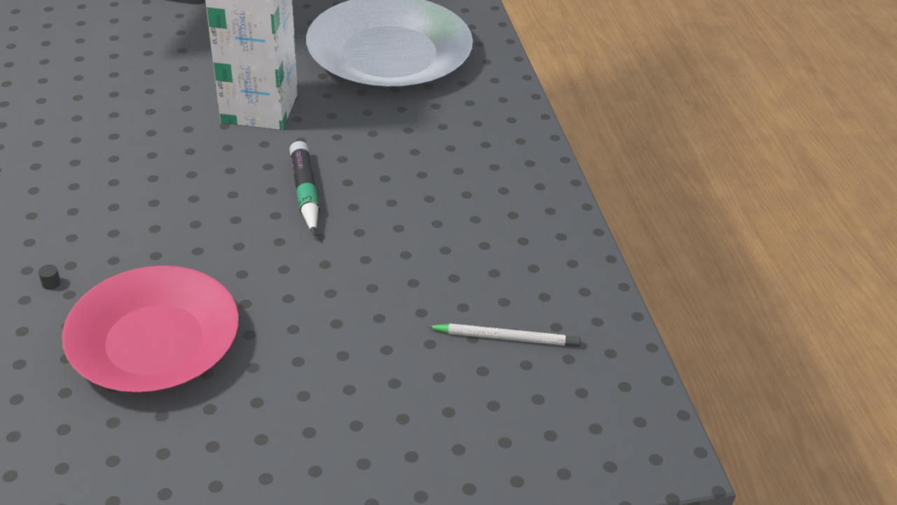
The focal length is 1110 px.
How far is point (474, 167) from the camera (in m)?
1.121
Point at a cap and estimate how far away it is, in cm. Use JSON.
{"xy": [49, 277], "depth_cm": 96.4}
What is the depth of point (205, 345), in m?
0.924
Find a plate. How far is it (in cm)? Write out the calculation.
Location: (150, 328)
Edges: (63, 346), (237, 311)
Size in pixels = √((237 − 63)² + (346 − 311)²) = 177 px
Physical size ≈ 14.1 cm
Depth = focal length × physical size ÷ size in pixels = 1110 × 14.1 ÷ 177 = 88.4 cm
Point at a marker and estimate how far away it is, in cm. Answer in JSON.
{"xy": [305, 184], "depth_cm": 106.3}
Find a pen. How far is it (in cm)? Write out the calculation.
Location: (509, 334)
Edges: (427, 326), (580, 341)
Size in pixels = √((580 − 427)² + (341 − 326)²) = 154 px
Physical size ≈ 13.1 cm
Depth = focal length × physical size ÷ size in pixels = 1110 × 13.1 ÷ 154 = 94.4 cm
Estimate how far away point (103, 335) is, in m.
0.930
